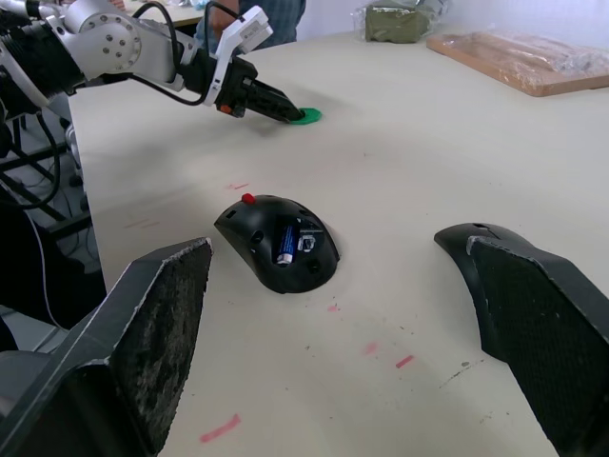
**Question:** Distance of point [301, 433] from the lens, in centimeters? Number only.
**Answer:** 17.5

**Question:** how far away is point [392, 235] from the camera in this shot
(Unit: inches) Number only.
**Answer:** 11.2

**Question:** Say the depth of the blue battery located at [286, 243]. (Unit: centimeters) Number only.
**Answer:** 25.3

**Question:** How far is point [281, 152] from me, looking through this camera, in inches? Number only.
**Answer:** 16.1

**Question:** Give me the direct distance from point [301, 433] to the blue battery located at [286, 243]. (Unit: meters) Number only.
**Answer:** 0.117

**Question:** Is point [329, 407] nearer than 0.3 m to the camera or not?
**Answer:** yes

